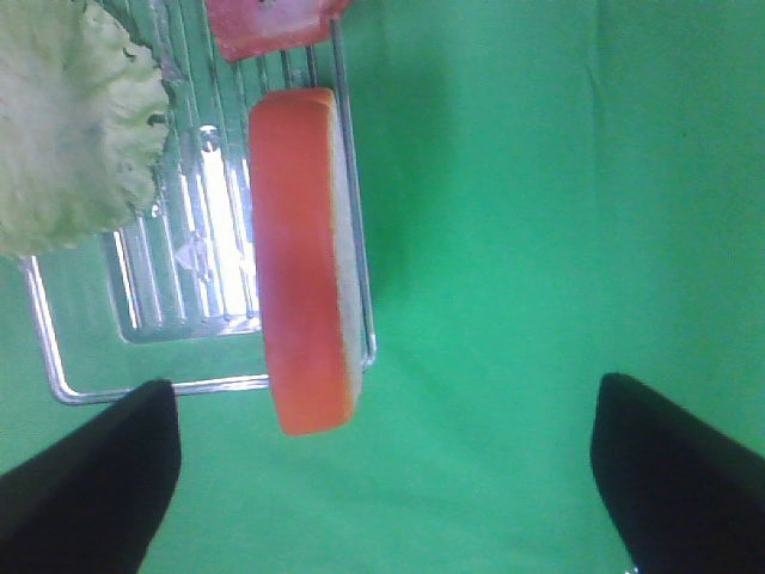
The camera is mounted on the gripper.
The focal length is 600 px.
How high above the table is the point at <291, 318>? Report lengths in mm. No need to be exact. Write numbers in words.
one hundred forty-two millimetres
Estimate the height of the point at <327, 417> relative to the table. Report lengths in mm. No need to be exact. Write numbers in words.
one hundred thirty-one millimetres
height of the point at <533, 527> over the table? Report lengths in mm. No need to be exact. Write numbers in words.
zero millimetres
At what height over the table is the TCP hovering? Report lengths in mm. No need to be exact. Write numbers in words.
one hundred sixty-seven millimetres
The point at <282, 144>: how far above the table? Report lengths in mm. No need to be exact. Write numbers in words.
one hundred thirty-two millimetres
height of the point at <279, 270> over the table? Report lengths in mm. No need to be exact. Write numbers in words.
one hundred forty-one millimetres
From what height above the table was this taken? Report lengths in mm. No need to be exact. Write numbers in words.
two hundred seventy-six millimetres
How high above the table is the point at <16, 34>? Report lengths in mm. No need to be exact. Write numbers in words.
twenty-six millimetres
